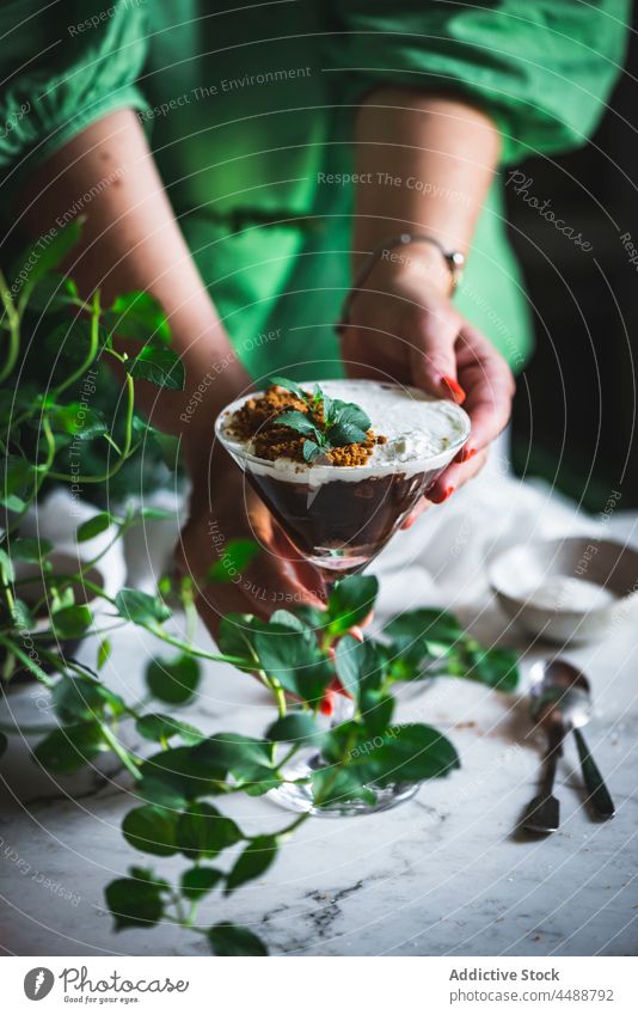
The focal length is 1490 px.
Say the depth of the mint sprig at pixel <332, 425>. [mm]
Estimated at 601 millimetres.
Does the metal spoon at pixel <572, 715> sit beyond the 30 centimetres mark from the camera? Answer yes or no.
Yes
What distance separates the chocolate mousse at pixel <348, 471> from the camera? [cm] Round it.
That's 59 centimetres.
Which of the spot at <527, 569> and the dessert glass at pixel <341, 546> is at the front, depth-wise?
The dessert glass at pixel <341, 546> is closest.
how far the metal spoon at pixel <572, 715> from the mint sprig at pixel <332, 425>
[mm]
Roughly 184 millimetres.
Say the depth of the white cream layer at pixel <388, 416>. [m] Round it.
Its depth is about 0.64 metres.
